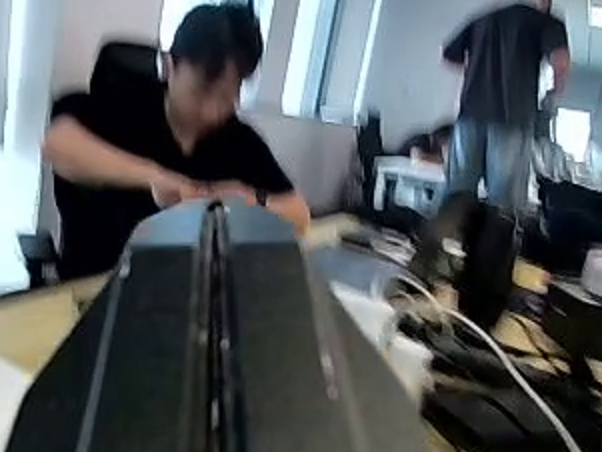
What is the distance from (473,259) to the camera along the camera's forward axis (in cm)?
111.6

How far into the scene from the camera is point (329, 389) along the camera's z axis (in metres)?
0.065

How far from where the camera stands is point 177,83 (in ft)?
3.791

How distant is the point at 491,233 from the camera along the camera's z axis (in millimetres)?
1102

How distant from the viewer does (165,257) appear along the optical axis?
0.249 ft

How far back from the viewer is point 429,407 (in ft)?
2.298

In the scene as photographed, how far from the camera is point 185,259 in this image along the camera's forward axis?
0.249 ft

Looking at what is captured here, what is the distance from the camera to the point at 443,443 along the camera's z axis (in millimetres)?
663
